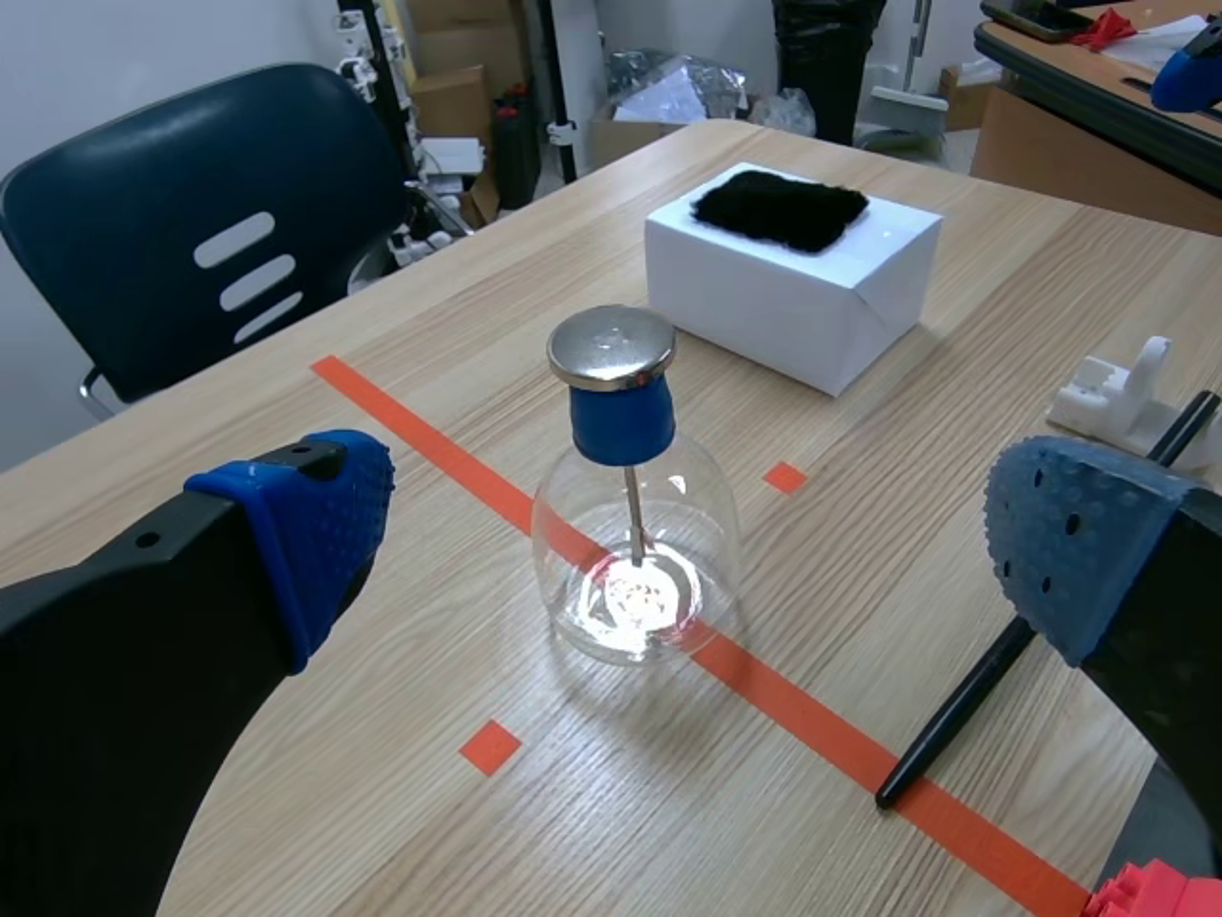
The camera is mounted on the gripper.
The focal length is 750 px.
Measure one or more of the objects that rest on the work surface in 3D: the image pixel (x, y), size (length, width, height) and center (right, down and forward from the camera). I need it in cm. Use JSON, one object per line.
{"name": "clear glass jar", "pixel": [617, 610], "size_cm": [8.5, 5.2, 10.1], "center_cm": [1.2, 4.9, 32.5]}

